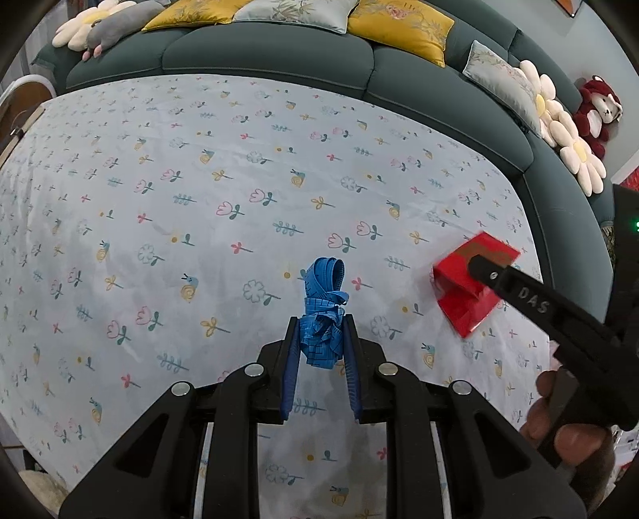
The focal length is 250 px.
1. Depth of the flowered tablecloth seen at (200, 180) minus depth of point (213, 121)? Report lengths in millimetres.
-36 millimetres
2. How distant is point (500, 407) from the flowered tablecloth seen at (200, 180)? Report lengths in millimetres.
370 millimetres
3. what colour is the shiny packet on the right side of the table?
The packet is red.
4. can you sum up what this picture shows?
A black two-jaw gripper is positioned around a bundled blue item over a patterned tablecloth, with a red packet nearby, a hand at the right, and a sofa with cushions and plush toys behind.
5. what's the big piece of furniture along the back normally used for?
sitting or lounging on
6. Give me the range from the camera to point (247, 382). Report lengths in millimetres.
66 millimetres
